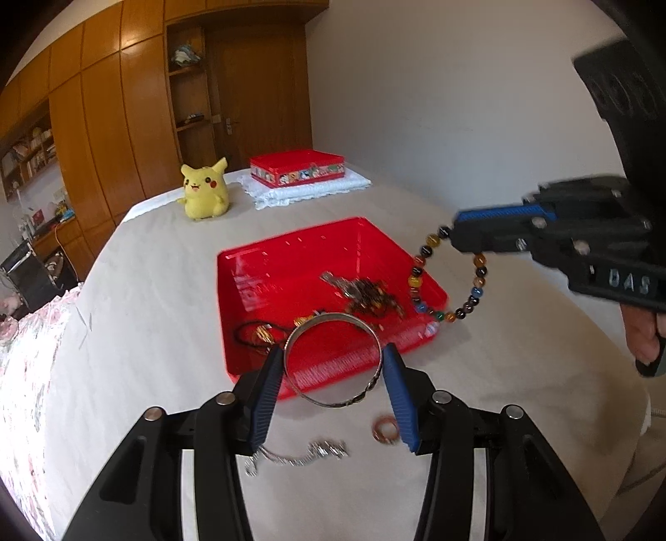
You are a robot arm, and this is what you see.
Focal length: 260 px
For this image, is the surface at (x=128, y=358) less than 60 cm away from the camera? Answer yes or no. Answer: Yes
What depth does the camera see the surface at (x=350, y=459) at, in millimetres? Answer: 198 mm
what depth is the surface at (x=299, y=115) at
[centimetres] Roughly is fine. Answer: 227 cm
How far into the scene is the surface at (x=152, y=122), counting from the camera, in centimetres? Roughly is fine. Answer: 125 cm
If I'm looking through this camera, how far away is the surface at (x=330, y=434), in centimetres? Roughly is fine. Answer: 22 cm
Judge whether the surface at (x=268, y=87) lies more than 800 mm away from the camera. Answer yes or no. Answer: Yes
